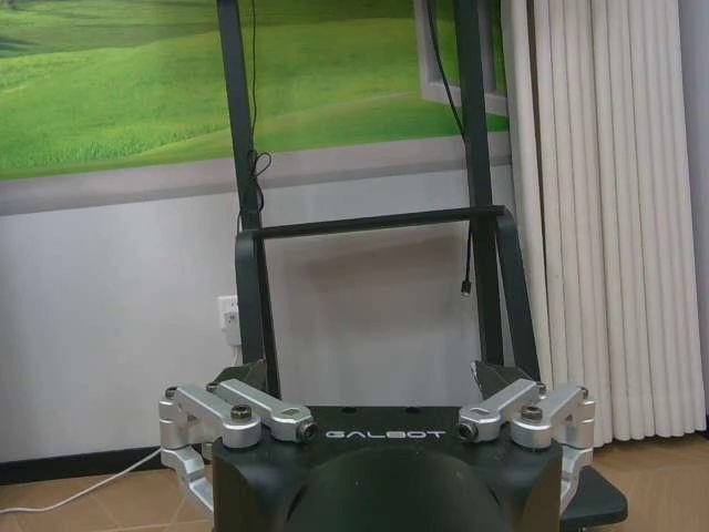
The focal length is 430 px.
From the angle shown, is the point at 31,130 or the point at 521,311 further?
the point at 31,130

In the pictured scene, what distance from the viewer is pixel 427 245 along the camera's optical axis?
42.74 inches

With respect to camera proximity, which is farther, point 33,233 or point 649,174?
point 33,233

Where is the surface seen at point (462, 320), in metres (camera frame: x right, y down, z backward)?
(0.290, 0.130, -1.105)

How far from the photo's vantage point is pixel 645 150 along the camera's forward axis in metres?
0.930

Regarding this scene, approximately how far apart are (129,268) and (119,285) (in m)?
0.049

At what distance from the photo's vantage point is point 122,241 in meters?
1.065

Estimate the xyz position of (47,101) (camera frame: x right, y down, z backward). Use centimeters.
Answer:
(-72.4, -40.4, -103.1)

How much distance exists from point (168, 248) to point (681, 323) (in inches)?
47.56

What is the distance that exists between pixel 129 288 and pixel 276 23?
0.739m

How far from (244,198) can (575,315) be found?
0.768 metres

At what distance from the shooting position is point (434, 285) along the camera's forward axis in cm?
109.5

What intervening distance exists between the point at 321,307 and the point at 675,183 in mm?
845

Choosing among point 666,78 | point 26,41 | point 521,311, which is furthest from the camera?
point 26,41

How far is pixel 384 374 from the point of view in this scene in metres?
1.110

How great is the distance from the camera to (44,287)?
3.507 feet

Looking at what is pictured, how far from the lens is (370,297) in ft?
3.585

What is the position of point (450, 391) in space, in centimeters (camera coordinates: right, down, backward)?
(26.2, 31.5, -111.7)

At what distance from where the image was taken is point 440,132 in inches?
41.84

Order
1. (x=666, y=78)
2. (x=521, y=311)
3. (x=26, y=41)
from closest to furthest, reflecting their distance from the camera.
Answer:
(x=521, y=311)
(x=666, y=78)
(x=26, y=41)

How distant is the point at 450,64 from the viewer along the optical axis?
1.046m

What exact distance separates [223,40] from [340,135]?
1.073 feet

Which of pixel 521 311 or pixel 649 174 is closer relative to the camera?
pixel 521 311
